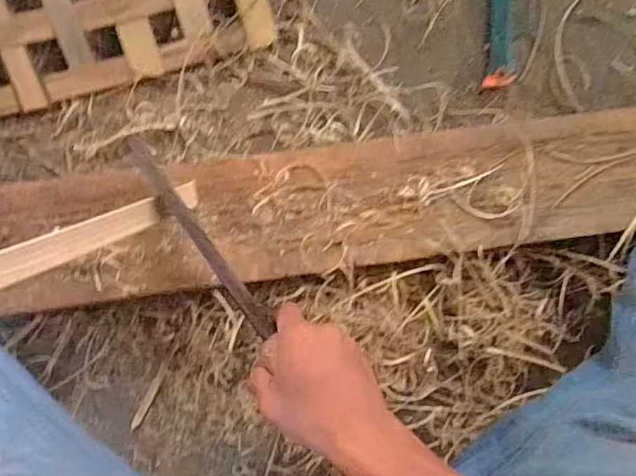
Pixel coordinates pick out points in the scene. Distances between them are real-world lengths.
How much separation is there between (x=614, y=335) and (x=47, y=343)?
0.51 metres

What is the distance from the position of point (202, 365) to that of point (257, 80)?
27.7 centimetres

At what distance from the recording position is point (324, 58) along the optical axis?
0.50 meters

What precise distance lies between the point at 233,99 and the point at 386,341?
27.6 cm

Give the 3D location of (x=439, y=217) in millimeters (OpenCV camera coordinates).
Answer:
(108, -18, 450)

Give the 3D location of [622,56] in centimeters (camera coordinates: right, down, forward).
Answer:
(30.7, -18.3, 50.8)

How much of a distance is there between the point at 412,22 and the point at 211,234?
28.4 cm

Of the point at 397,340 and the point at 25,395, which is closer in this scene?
the point at 25,395

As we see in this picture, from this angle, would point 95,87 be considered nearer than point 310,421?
No

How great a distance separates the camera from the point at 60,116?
0.49 meters

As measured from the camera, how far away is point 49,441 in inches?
13.66

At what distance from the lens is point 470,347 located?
19.28 inches

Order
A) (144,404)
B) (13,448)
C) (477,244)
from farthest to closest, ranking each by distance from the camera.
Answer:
(144,404) → (477,244) → (13,448)

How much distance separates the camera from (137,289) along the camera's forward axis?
44.3 cm

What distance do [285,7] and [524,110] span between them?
256 mm

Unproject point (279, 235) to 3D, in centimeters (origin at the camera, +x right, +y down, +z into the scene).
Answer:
(-3.3, -0.2, 45.3)

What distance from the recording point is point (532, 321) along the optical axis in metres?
0.48

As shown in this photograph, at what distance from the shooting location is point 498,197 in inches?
17.82

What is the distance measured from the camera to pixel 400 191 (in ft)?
1.49

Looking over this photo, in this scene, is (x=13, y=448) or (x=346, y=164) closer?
(x=13, y=448)

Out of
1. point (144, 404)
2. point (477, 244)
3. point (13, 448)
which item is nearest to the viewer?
point (13, 448)

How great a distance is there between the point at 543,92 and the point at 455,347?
26.8 cm

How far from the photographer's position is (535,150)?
0.45 meters
